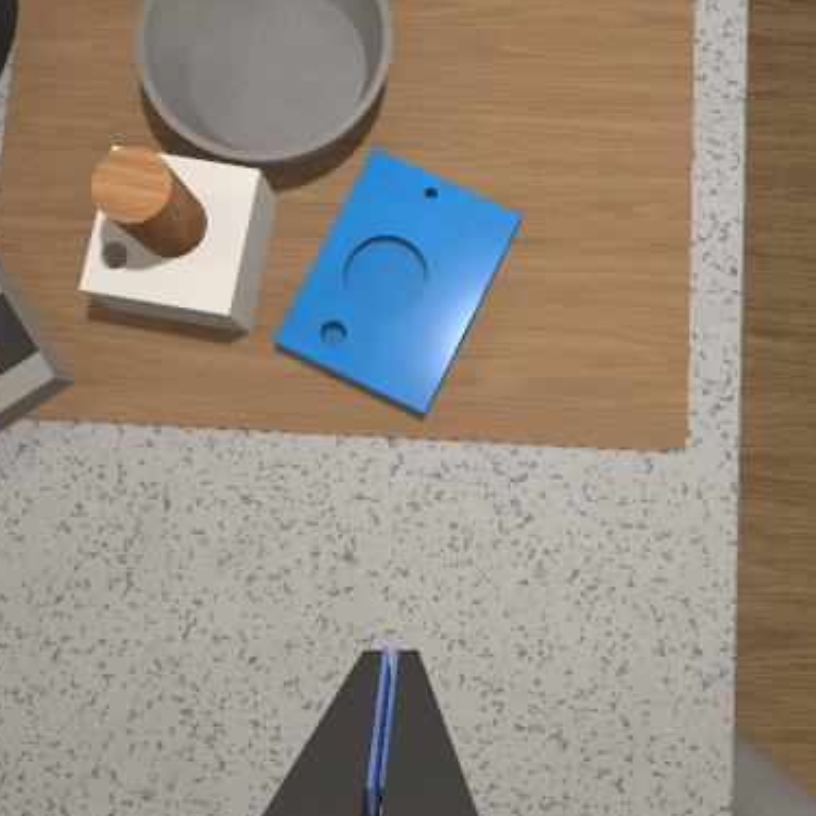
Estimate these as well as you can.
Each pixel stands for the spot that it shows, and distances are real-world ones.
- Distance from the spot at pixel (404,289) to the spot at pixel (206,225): 106mm
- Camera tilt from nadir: 8 deg
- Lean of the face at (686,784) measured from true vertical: 90 deg
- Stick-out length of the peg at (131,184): 43mm
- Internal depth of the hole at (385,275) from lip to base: 7mm
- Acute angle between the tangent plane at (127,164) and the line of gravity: 90 deg
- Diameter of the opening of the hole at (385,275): 45mm
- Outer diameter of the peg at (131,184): 36mm
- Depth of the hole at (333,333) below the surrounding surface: 11mm
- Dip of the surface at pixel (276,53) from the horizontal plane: 0 deg
